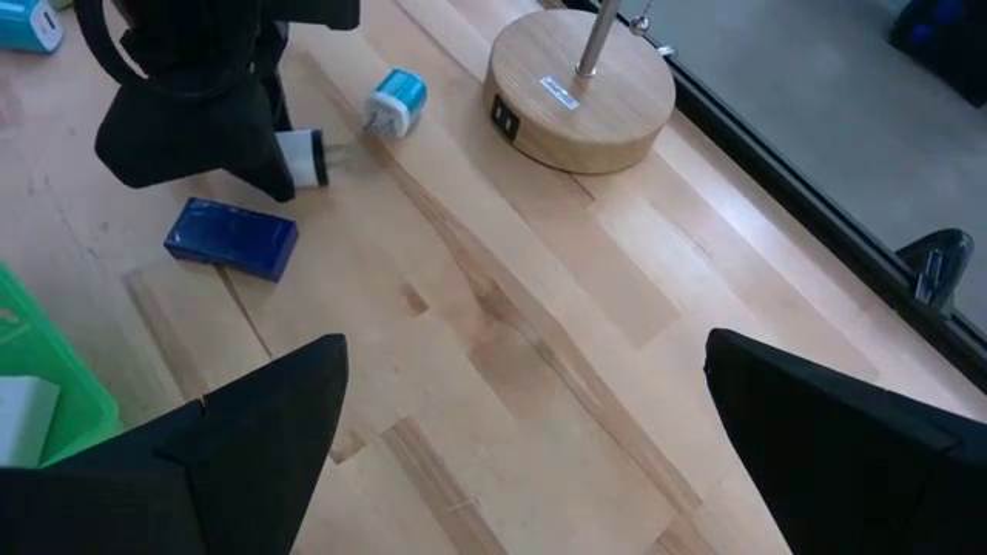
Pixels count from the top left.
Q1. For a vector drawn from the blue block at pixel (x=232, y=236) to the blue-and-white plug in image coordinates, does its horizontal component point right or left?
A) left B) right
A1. B

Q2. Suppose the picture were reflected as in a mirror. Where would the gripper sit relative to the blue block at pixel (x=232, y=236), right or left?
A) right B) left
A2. B

